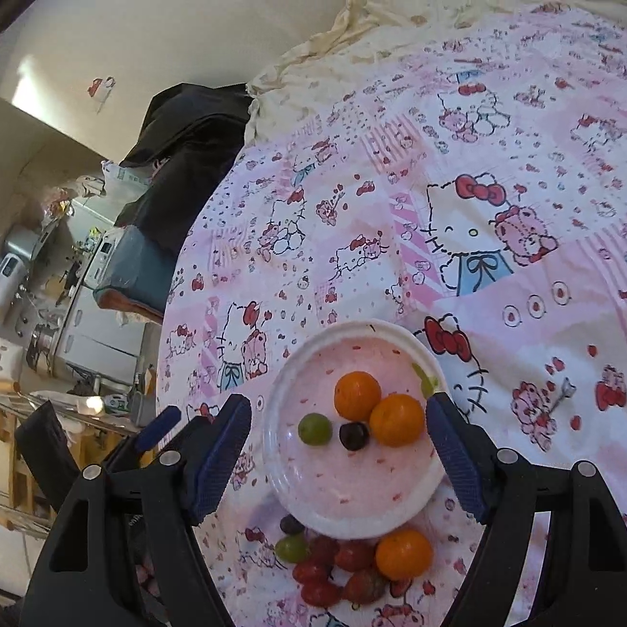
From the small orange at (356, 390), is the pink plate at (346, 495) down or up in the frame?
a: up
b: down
b
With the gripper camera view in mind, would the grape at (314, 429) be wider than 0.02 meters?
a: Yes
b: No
a
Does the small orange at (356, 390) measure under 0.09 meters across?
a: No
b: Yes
b
